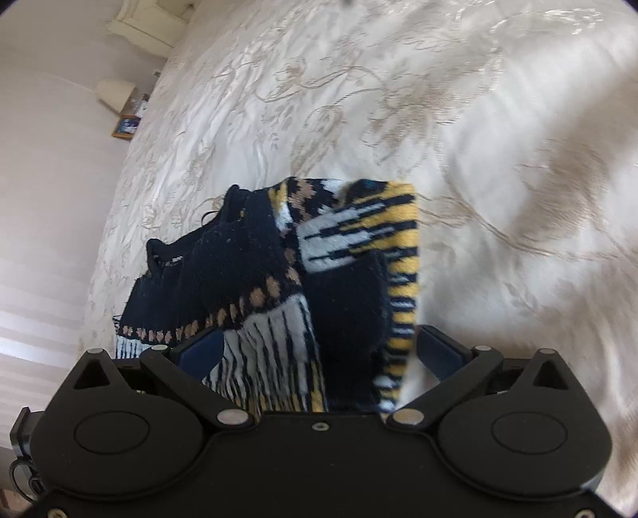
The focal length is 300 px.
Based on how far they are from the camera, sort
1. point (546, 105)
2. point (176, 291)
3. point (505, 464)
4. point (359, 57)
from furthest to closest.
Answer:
point (176, 291), point (359, 57), point (546, 105), point (505, 464)

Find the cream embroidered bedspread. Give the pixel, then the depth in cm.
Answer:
[479, 140], 12.3 cm

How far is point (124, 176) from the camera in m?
0.743

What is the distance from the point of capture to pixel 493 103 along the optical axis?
0.394 ft

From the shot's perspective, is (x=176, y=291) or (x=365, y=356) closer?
(x=365, y=356)

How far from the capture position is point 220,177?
0.282 m

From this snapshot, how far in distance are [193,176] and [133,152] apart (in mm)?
697

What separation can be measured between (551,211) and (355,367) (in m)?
0.115

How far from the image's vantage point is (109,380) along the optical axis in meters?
0.061

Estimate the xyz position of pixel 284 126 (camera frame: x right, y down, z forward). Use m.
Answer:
(-0.034, -0.116, 0.231)

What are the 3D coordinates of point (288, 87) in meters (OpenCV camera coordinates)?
(-0.035, -0.168, 0.246)

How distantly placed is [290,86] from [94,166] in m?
1.648

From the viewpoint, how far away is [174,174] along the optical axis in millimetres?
382

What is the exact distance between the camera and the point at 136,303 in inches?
12.58

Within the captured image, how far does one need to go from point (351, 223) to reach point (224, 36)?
68.1cm

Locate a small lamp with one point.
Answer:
(114, 94)

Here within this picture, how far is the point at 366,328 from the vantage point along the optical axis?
0.137 meters

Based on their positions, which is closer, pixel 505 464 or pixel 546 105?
pixel 505 464

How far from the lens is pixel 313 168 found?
193 millimetres
